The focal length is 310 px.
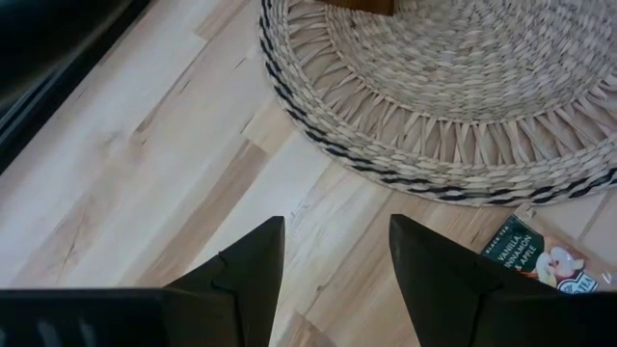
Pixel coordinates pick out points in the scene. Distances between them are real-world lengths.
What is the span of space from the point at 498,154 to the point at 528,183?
28 mm

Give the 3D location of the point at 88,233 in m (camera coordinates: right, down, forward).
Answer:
(-0.202, 0.052, 0.281)

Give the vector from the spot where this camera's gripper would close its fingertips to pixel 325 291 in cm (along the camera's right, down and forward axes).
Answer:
(0.1, 6.7, 12.4)

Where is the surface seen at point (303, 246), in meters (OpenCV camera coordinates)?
(-0.006, 0.055, 0.245)

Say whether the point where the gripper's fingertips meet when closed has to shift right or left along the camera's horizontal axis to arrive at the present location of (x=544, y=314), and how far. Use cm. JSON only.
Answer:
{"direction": "right", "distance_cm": 2.4}

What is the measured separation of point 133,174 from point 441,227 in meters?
0.270

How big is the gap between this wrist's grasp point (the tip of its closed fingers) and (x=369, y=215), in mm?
137

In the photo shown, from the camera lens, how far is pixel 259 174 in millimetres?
265

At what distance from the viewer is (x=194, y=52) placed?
1.013 ft

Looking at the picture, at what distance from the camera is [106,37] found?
32.4 cm

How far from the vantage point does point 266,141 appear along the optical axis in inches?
10.69

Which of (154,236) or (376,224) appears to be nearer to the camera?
(376,224)

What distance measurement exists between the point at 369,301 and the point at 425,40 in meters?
0.216

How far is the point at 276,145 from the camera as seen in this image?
269 mm

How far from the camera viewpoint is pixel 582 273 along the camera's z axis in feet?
0.673

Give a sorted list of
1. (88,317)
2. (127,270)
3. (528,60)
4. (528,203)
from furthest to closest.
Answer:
(127,270) → (528,60) → (528,203) → (88,317)

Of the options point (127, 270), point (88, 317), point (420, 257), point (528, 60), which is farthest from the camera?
point (127, 270)

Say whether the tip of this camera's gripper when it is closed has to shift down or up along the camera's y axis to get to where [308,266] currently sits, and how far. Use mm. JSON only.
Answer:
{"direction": "down", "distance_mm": 50}

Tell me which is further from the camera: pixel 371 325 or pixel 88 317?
pixel 371 325

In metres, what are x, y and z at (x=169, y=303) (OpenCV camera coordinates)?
(-0.017, 0.015, 0.037)

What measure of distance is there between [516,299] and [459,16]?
0.278m

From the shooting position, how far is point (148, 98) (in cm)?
30.5

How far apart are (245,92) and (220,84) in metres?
0.028

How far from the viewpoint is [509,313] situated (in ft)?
0.168

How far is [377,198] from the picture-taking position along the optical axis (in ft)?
0.799

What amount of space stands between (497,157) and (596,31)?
0.128 meters

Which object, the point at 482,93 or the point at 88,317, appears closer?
the point at 88,317
